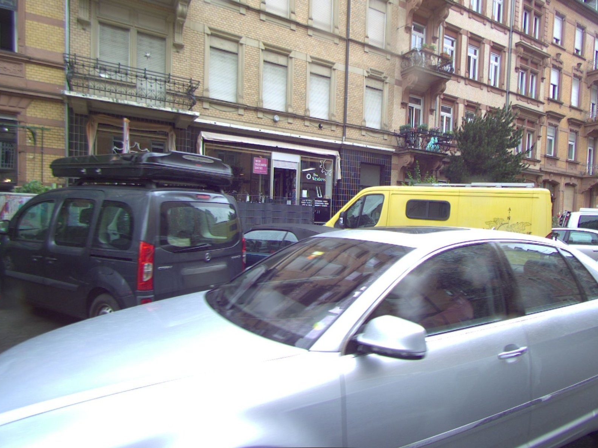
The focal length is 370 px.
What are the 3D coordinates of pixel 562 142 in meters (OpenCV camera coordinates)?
(18.50, -5.50, 25.07)

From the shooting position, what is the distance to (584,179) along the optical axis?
2558 cm

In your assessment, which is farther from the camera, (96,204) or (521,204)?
(521,204)

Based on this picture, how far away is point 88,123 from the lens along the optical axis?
38.6 feet

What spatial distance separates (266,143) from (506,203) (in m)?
10.1

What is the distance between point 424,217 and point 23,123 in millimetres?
11636

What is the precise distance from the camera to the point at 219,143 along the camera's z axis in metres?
13.8

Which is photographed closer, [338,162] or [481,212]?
[481,212]

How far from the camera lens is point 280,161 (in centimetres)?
1511

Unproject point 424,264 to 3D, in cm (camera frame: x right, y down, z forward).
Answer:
(66, 20, 191)

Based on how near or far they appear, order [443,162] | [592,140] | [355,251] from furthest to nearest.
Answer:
[592,140]
[443,162]
[355,251]

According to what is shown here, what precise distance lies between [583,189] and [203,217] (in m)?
32.1

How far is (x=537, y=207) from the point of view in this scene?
5.98 meters

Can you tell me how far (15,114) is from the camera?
1109cm

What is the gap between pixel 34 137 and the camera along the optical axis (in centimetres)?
1135

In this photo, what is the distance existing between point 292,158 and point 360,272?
12.4 metres

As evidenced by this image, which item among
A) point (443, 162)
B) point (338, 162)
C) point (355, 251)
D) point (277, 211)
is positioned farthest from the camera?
point (443, 162)

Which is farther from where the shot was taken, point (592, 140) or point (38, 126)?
point (592, 140)

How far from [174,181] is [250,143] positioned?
1016cm

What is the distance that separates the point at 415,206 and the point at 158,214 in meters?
4.83

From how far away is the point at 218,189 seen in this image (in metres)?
4.90

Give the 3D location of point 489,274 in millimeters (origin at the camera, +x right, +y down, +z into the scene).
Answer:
(1098, 283, 2070)

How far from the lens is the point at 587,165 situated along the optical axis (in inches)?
1066
